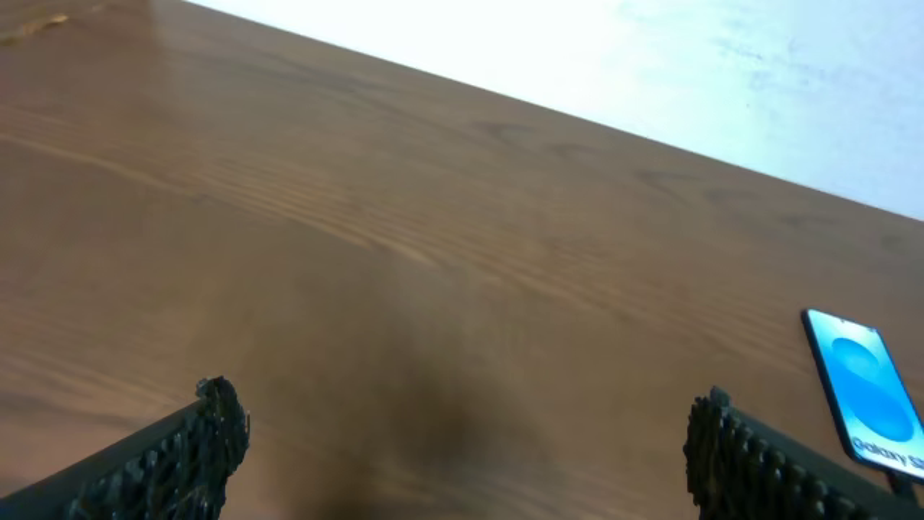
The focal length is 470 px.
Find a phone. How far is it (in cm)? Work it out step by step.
Position in the image: (866, 405)
Edge pixels: (837, 316), (898, 474)
Size in the image = sqrt((898 - 837)^2 + (474 - 316)^2) = 169 px
Actual size ≈ 15.3 cm
Distance from the camera = focal length * actual size / size in the image = 470 * 15.3 / 169 = 42.6 cm
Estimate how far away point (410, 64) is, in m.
0.649
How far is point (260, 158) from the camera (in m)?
0.452
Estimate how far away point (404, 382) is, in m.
0.325
